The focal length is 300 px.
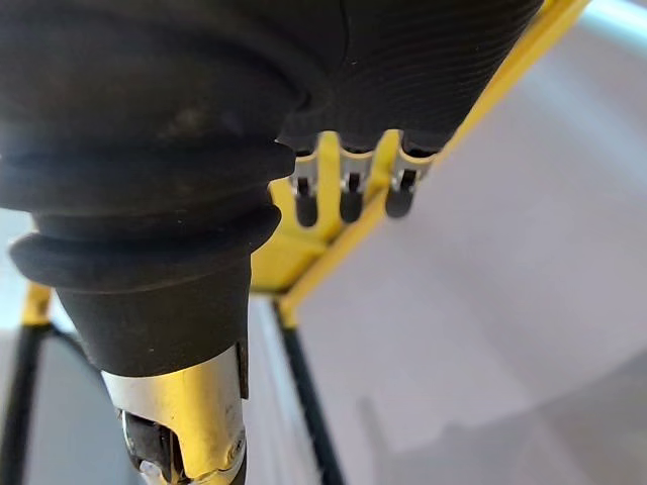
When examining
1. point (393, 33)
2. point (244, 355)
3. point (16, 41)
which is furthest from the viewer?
point (244, 355)

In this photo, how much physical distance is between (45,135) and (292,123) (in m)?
0.059

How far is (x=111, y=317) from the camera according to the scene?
0.060 metres

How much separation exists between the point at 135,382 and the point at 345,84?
81 mm

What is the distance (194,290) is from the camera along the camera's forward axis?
6.1cm

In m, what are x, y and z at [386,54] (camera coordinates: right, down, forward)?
(0.014, -0.040, 0.060)

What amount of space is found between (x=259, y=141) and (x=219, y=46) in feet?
0.059

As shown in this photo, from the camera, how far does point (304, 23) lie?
0.049m

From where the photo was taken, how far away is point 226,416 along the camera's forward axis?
0.081 metres

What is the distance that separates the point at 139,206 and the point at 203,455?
68mm

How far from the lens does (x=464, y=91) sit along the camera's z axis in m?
0.070

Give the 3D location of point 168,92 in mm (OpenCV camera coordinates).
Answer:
(-22, -24, 46)

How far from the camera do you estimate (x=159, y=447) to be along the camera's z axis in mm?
74

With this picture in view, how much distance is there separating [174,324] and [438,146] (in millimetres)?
88

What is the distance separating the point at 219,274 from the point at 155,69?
0.036 meters

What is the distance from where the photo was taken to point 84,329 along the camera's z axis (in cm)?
6.3

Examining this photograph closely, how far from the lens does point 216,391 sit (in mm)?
76

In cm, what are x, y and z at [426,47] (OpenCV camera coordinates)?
(2.1, -4.0, 5.9)

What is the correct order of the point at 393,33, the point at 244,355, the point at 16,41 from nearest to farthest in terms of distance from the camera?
the point at 16,41
the point at 393,33
the point at 244,355

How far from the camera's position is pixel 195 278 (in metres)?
0.058

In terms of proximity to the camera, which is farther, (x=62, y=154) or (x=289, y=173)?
(x=289, y=173)

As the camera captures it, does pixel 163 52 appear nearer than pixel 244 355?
Yes

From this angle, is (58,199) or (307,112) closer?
(58,199)
